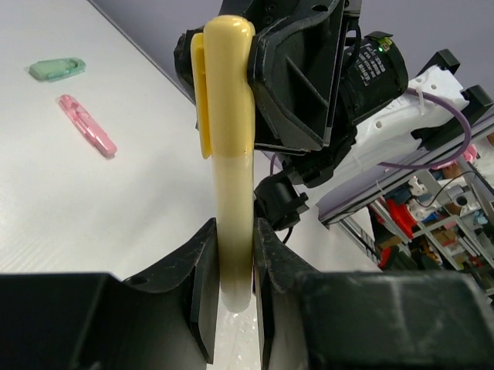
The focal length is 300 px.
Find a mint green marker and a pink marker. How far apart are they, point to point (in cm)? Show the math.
Mint green marker: pixel (52, 69), depth ≈ 44.0 cm
Pink marker: pixel (81, 119), depth ≈ 43.5 cm
Offset in the image plane ≈ 8.8 cm
Depth offset = 44.0 - 43.5 = 0.5 cm
Distance = √(offset in the image plane² + depth offset²) = √(8.8² + 0.5²) = 8.8 cm
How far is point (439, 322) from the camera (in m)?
0.032
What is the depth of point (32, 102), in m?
0.401
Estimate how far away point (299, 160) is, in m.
0.297
